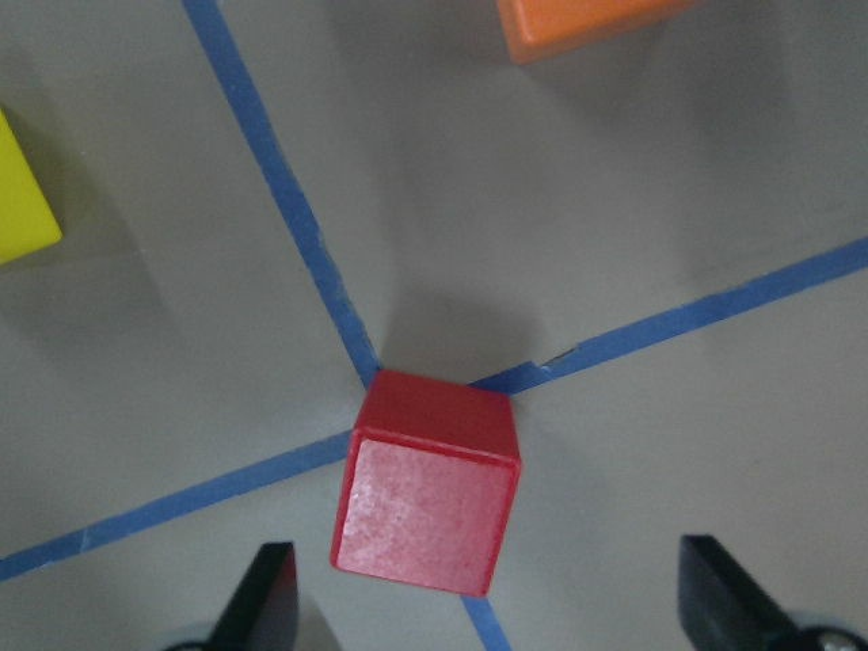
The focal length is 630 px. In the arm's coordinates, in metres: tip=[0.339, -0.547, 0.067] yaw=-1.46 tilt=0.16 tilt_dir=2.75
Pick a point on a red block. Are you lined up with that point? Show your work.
Red block: at (431, 474)
Going straight down, the gripper lands at: (484, 512)
Offset right in the image: about -0.015 m
Offset up in the image: about 0.013 m
Image right, in the arm's axes = (cos(yaw), sin(yaw)) = (cos(-1.46), sin(-1.46)) = (0.111, -0.994)
Image up, in the arm's axes = (-sin(yaw), cos(yaw)) = (0.994, 0.111)
Move = offset right * image right + offset up * image up = -0.015 * (0.111, -0.994) + 0.013 * (0.994, 0.111) = (0.011, 0.016) m
New position = tip + move = (0.339, -0.547) + (0.011, 0.016) = (0.350, -0.531) m
Length of the move = sqrt(0.011^2 + 0.016^2) = 0.019 m
Lined up (within 0.02 m)? 0.019 < 0.02, so yes
